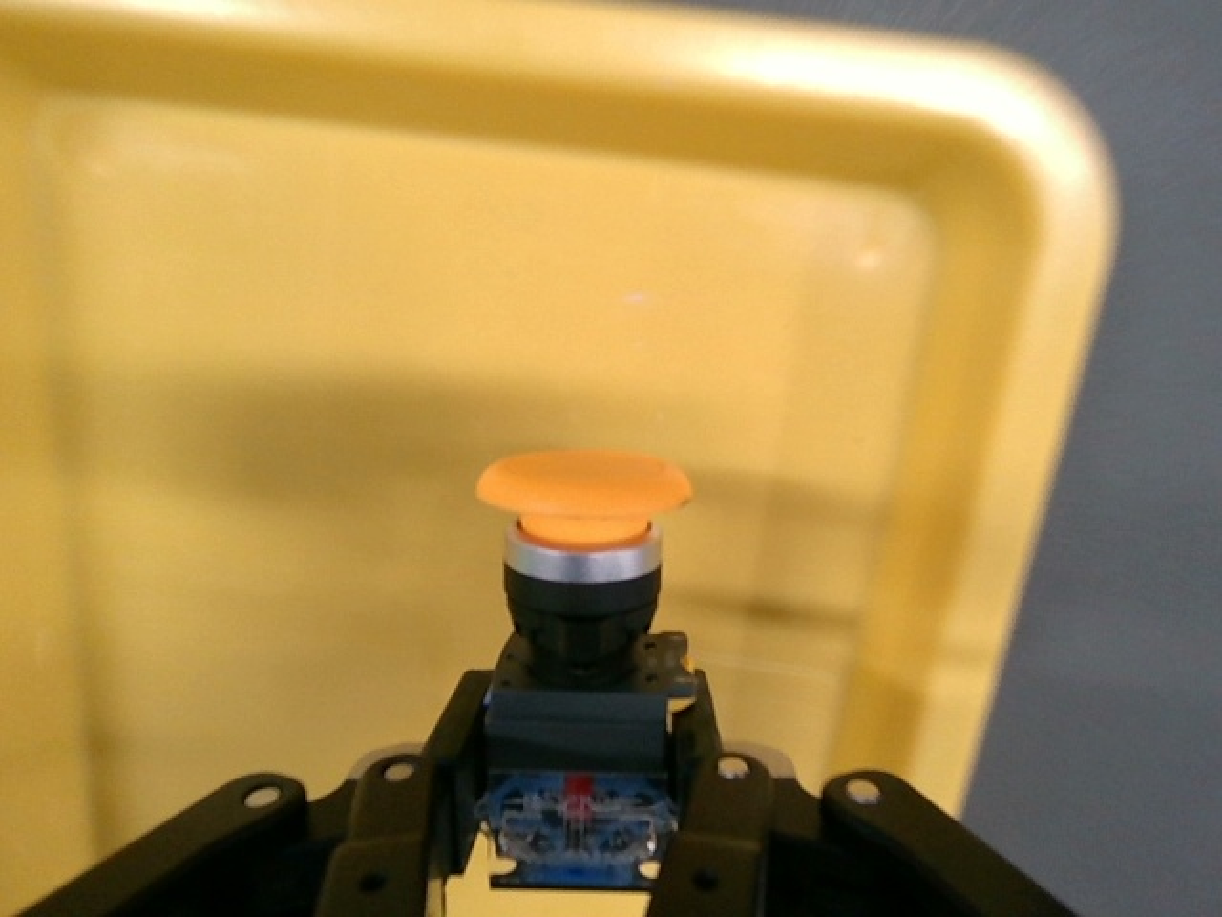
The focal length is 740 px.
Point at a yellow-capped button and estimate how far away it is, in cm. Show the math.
Pixel: (575, 497)
Edges: (485, 500), (686, 500)
Size in the image = 686 − 485 = 201 px
True size ≈ 3.6 cm
Depth = focal length × true size ÷ size in the image = 740 × 3.6 ÷ 201 = 13.3 cm
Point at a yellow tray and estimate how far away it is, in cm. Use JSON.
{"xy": [340, 253], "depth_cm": 17.7}
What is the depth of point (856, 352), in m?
0.177
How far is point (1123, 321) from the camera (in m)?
0.175
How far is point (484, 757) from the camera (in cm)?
13.9
